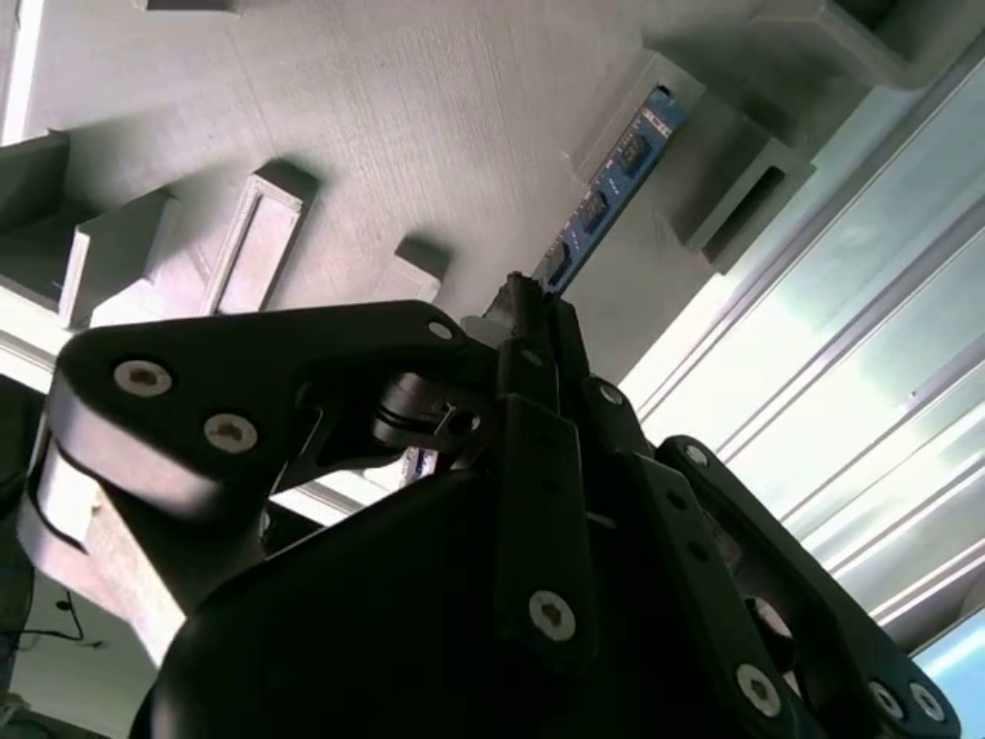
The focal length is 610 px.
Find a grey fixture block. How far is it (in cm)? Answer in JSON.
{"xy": [279, 193], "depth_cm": 17.7}
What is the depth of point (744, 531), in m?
0.109
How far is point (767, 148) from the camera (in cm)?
15.0
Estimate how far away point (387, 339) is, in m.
0.106
